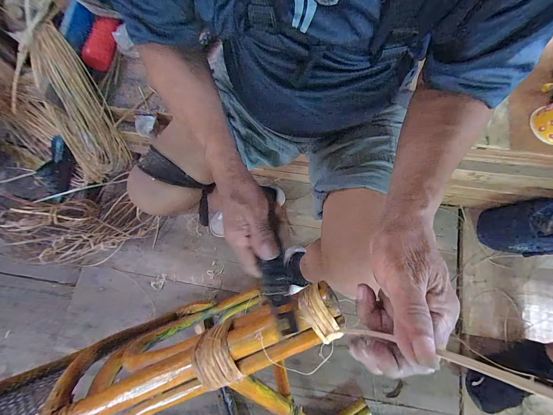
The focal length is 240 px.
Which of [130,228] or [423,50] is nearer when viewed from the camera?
[423,50]

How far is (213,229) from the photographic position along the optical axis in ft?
2.56

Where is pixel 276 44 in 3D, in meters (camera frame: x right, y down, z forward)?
(0.000, -0.183, 0.273)

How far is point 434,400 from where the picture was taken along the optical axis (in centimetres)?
69.4

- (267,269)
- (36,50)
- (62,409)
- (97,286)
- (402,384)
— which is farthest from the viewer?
(97,286)

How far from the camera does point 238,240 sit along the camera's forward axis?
260 mm

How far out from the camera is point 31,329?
2.469 ft

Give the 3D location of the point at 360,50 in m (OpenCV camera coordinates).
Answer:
(0.088, -0.164, 0.255)

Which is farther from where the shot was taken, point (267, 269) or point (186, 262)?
point (186, 262)

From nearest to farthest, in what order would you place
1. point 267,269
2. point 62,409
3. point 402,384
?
point 267,269, point 62,409, point 402,384

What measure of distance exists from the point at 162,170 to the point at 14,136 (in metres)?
0.97

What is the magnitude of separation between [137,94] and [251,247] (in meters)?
0.56

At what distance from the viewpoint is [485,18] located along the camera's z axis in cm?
18.2

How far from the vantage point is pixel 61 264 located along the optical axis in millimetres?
793

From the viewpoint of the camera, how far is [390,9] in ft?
0.68

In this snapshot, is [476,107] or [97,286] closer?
[476,107]

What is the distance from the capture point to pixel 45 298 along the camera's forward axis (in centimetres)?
76.4

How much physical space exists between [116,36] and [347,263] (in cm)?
73.1

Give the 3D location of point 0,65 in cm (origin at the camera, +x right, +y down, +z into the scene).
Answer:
(-121.1, -62.6, 107.3)

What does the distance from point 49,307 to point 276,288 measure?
2.982ft

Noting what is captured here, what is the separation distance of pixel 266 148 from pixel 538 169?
65.1cm

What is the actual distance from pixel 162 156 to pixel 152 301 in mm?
536

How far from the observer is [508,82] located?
0.24 metres
